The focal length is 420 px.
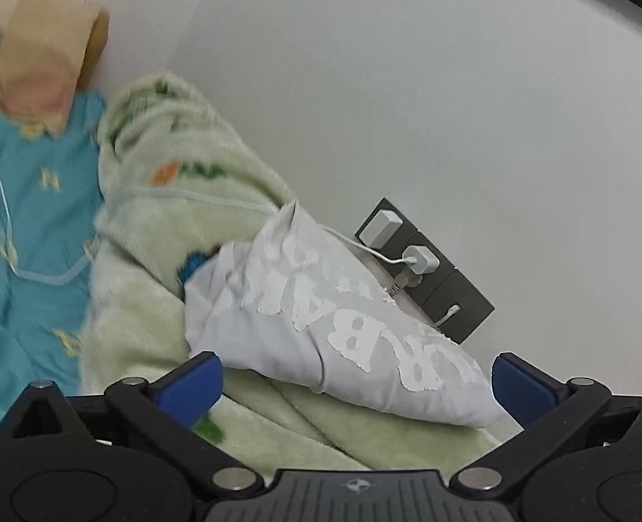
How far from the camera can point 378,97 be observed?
2.404ft

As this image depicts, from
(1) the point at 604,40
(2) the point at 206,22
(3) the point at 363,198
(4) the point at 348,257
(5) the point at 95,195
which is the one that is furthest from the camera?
(2) the point at 206,22

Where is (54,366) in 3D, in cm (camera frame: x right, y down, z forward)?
(-29.7, 11.5, 38.4)

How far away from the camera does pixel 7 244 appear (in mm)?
455

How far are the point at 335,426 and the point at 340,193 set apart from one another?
51.2 centimetres

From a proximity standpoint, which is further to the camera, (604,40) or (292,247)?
(604,40)

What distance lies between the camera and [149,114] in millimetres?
597

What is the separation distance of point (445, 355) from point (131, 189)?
0.407 meters

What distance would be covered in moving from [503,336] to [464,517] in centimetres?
58.9

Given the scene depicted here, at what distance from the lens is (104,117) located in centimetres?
79.5

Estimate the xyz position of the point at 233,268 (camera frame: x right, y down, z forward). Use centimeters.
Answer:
(-7.7, 0.7, 36.3)

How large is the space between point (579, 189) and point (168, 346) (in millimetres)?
548

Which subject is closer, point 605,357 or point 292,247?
point 292,247

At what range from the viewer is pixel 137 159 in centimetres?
51.2

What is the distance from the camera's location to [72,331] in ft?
1.419

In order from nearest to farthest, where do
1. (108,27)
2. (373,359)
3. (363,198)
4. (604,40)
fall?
1. (373,359)
2. (604,40)
3. (363,198)
4. (108,27)

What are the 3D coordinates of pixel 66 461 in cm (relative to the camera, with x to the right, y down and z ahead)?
(-4.6, 3.5, 5.8)

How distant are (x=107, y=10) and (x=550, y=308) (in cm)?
139.8

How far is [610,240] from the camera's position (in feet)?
1.557

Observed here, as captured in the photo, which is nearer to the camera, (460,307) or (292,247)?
(292,247)

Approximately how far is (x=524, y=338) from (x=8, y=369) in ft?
2.159

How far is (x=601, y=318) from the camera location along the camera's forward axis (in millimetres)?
481

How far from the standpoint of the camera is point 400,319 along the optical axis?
38.5 centimetres
